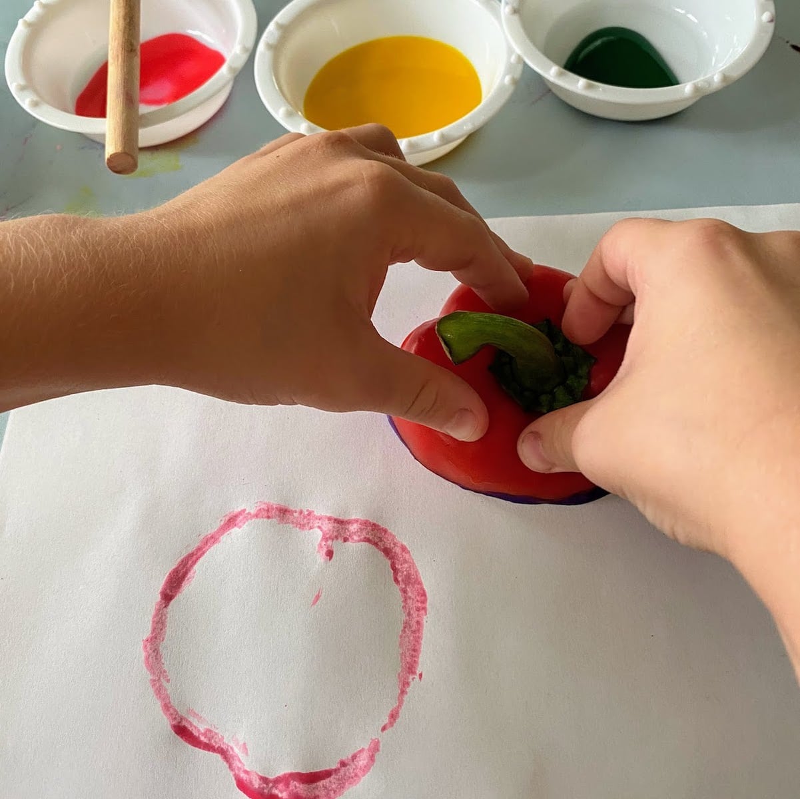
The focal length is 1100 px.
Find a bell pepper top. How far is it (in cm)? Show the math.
Position in the image: (521, 357)
Endpoints: (439, 319), (585, 388)
Apparent size = √((585 − 439)² + (388 − 319)²) = 161 px
Physical size ≈ 5.3 cm
Depth = focal length × physical size / apparent size = 1100 × 5.3 / 161 = 36.2 cm
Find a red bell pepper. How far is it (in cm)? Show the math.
Position in the image: (510, 388)
Endpoints: (486, 493), (539, 266)
Apparent size = √((539 − 486)² + (493 − 266)²) = 233 px
Physical size ≈ 7.8 cm
Depth = focal length × physical size / apparent size = 1100 × 7.8 / 233 = 36.8 cm
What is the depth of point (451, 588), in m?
0.374
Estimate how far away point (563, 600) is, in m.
0.370
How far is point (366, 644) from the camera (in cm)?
36.9
